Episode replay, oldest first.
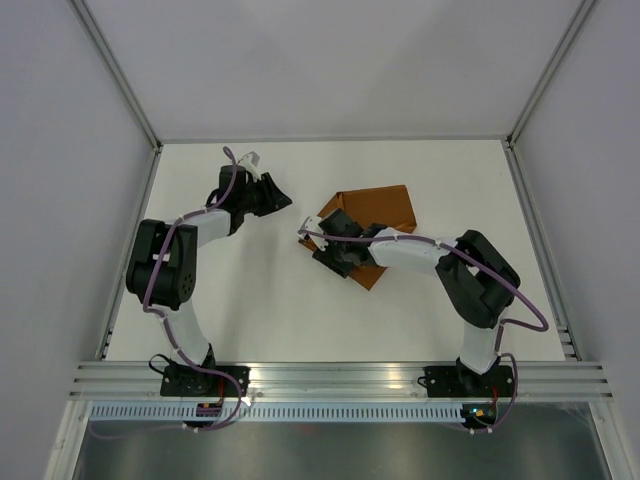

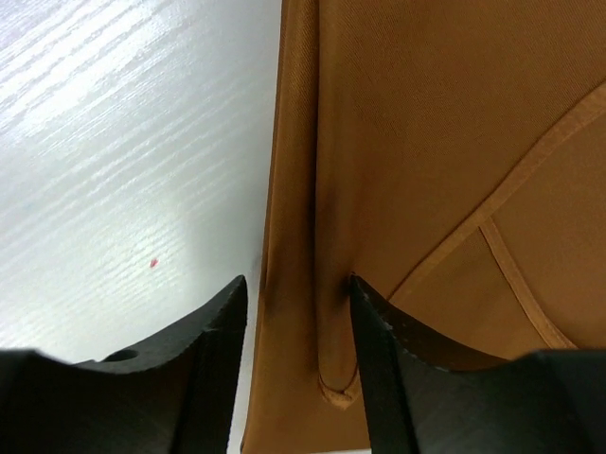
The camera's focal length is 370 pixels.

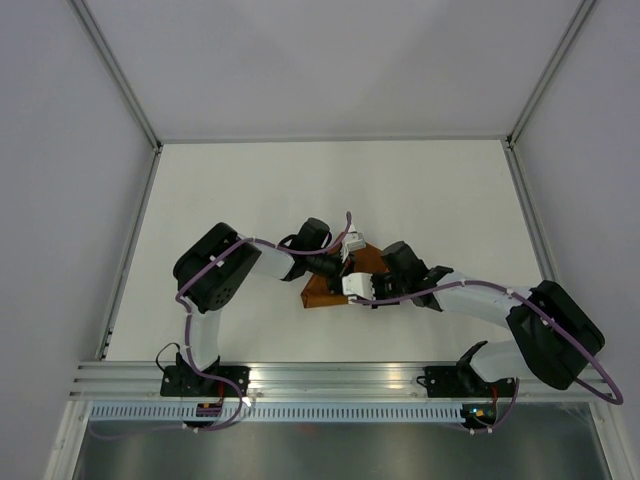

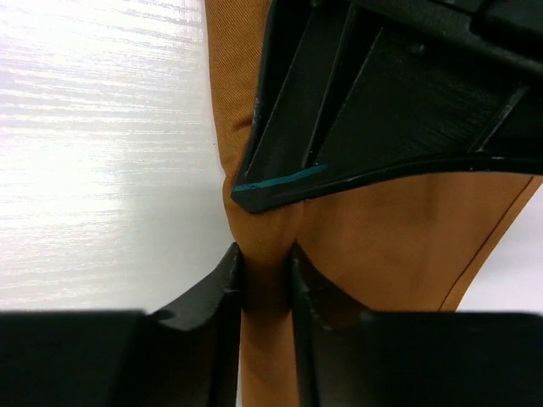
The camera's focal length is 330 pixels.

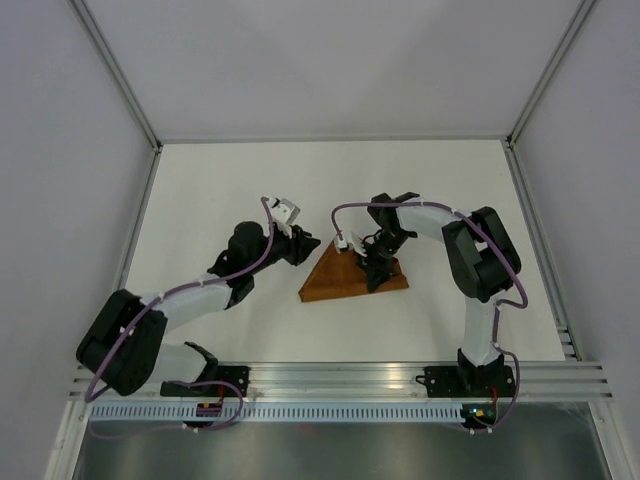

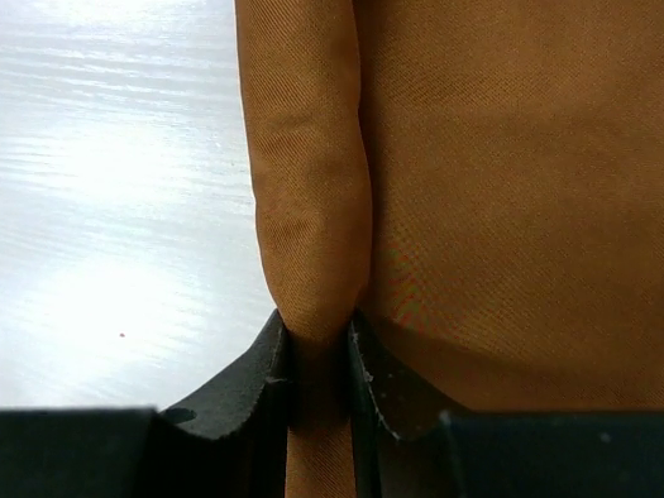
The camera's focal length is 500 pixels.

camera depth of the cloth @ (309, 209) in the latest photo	0.126 metres
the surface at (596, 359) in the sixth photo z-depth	0.125 metres
